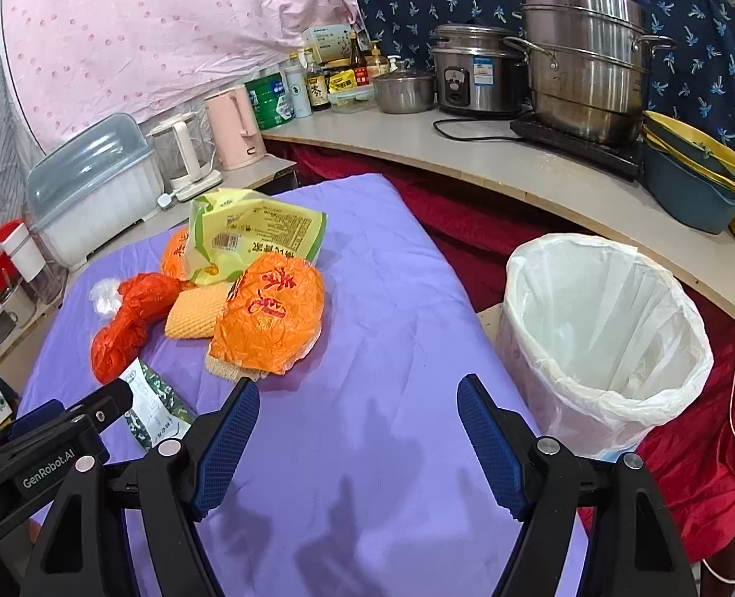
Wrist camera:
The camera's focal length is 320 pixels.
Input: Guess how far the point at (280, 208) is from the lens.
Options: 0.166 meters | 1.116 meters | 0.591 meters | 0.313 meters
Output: 0.313 meters
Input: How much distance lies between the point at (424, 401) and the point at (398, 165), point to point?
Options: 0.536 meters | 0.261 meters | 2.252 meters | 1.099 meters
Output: 0.536 meters
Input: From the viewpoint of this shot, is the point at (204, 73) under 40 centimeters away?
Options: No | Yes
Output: No
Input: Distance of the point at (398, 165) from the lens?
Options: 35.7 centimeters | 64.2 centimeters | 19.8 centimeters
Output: 64.2 centimeters
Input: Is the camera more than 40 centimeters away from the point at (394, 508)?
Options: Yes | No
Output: No
